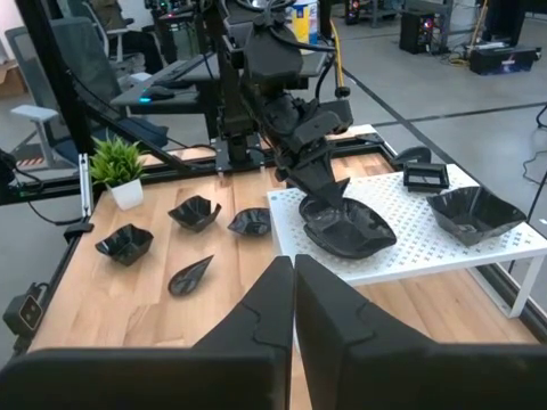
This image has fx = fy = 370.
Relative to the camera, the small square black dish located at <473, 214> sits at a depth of 19.0 inches.
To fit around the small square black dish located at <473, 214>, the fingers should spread 3.6 inches.
